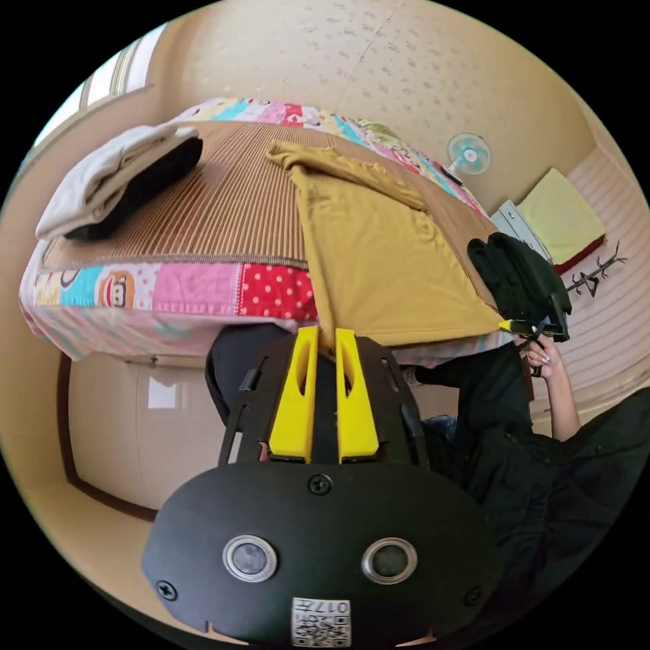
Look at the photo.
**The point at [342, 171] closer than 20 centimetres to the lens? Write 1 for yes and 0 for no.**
0

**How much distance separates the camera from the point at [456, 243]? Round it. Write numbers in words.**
Sixty centimetres.

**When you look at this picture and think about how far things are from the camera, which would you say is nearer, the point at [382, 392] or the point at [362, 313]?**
The point at [382, 392].

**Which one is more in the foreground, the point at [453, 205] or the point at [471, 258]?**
The point at [471, 258].

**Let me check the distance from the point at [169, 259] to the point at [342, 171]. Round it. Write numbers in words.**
Forty-nine centimetres.

